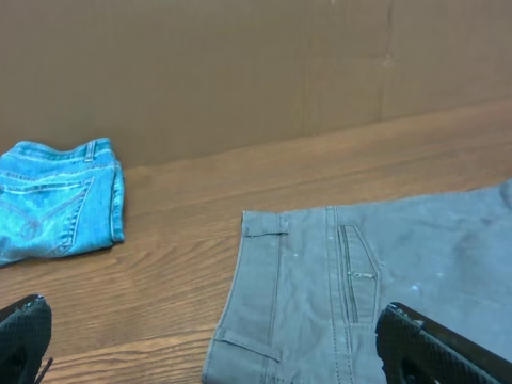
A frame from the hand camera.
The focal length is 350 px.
Ignoring sideways offset, the light-blue cloth at (41, 208) is ahead of the fingertips along the approach axis by 325 millimetres.
The light-blue cloth at (41, 208) is positioned to the gripper's left.
In this image, the depth of the welt pocket at (358, 267) is roughly 334 millimetres.
The lateral offset of the welt pocket at (358, 267) from the gripper fingertips is 137 millimetres to the right.
